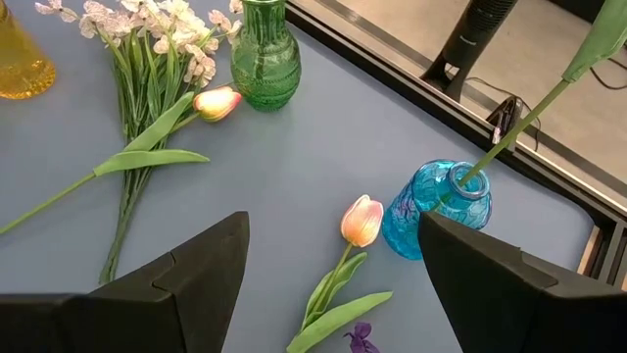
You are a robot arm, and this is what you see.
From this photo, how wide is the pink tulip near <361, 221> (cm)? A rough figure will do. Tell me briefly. Measured across, the pink tulip near <361, 221> comes to 3 cm.
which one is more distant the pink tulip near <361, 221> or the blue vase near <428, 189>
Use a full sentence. Looking at the pink tulip near <361, 221> and the blue vase near <428, 189>, the one further back is the pink tulip.
